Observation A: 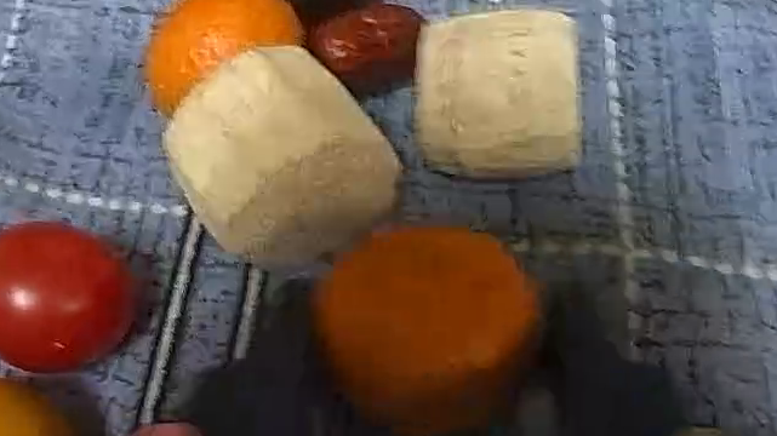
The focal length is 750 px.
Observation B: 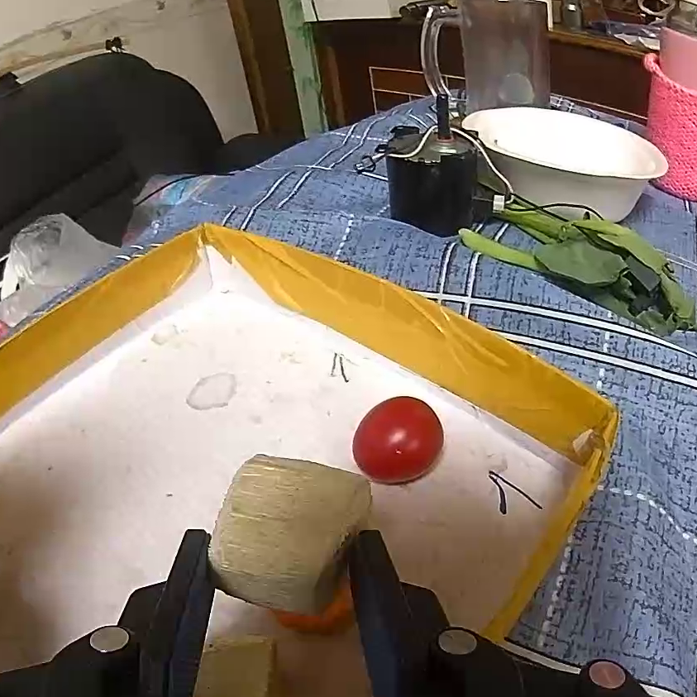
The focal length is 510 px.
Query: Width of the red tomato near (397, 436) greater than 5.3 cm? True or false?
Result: false
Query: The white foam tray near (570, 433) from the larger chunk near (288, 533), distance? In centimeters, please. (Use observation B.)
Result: roughly 11.6 cm
